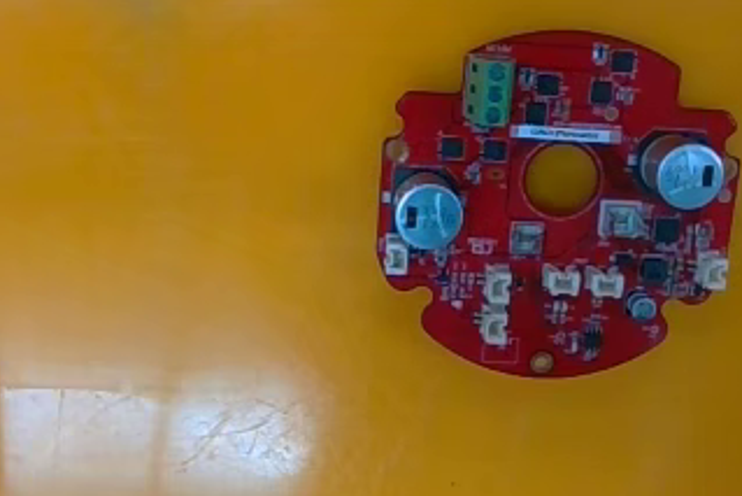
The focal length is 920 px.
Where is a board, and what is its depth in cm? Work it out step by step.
Pixel: (557, 203)
Edges: (379, 195), (732, 215)
Apparent size = sqrt((732 - 379)^2 + (215 - 195)^2) = 354 px
Physical size: about 9.0 cm
Depth = focal length * physical size / apparent size = 920 * 9.0 / 354 = 23.4 cm
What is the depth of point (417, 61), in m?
0.227
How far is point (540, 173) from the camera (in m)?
0.232
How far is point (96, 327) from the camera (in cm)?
25.3
